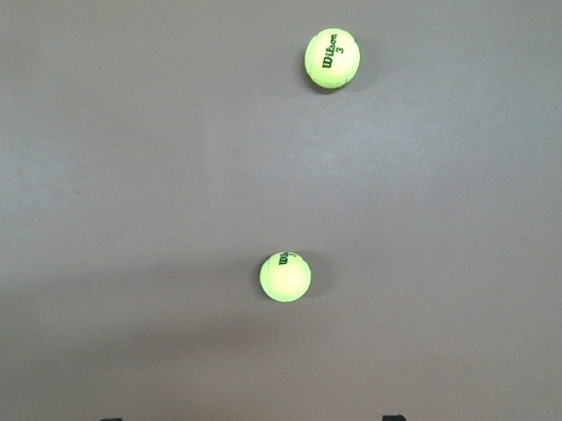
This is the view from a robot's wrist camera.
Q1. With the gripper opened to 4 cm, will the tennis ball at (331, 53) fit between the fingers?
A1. No.

